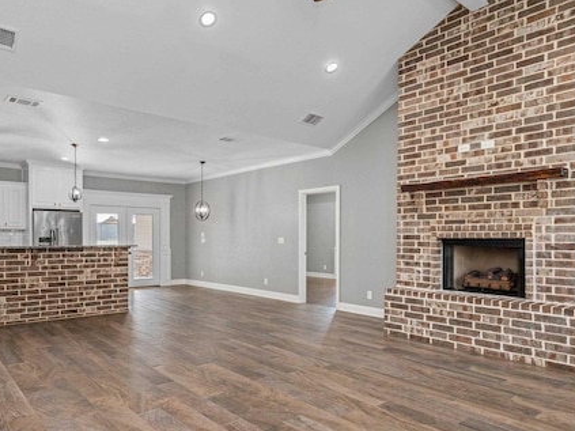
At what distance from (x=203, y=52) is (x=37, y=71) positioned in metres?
1.51

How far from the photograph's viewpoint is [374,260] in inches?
247

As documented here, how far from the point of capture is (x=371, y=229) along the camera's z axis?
6.33 m

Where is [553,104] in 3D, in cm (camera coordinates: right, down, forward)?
(231, -96, 418)

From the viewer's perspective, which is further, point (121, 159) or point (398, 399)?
point (121, 159)

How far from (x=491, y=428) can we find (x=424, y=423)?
36cm

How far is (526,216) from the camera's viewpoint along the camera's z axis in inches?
168

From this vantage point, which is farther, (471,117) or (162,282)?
(162,282)

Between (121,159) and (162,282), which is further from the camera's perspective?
(162,282)

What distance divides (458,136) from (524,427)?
9.78ft

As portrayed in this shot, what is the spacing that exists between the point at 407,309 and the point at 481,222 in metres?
1.19

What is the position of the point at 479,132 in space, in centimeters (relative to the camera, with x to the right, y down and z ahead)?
(188, -81, 462)

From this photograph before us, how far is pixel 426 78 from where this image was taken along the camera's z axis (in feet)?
16.6

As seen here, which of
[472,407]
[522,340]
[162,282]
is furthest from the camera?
[162,282]

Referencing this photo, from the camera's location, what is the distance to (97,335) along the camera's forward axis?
459 centimetres

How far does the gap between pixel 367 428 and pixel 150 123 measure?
449 centimetres

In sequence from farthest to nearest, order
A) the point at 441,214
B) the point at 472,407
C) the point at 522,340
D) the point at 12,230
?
1. the point at 12,230
2. the point at 441,214
3. the point at 522,340
4. the point at 472,407

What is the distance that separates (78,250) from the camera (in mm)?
5799

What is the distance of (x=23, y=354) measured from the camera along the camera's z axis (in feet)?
12.3

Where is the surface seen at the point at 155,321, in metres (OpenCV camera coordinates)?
(-1.73, 1.39, 5.44)

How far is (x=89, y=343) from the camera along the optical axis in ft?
13.8

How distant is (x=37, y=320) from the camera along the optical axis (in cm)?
527

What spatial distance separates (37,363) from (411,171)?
4.28m
